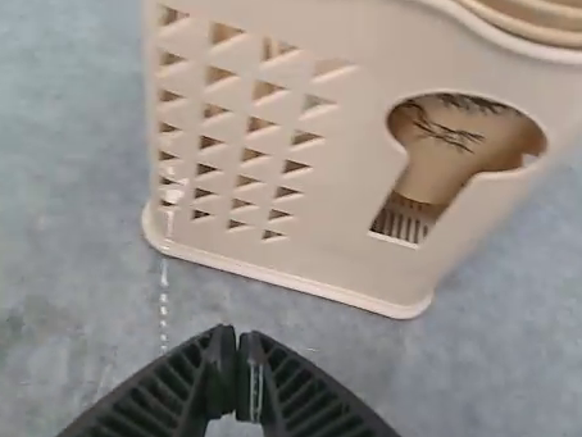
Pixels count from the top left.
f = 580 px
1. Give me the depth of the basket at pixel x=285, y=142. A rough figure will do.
20 centimeters.
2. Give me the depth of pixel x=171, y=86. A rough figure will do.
19 centimeters.
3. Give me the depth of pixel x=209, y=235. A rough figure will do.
26 centimeters.
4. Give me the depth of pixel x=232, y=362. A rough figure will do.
12 centimeters.
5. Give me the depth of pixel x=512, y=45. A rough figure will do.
15 centimeters.
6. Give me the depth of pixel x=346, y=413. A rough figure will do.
10 centimeters.
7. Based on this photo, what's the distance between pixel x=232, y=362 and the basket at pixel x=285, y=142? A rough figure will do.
9 centimeters.
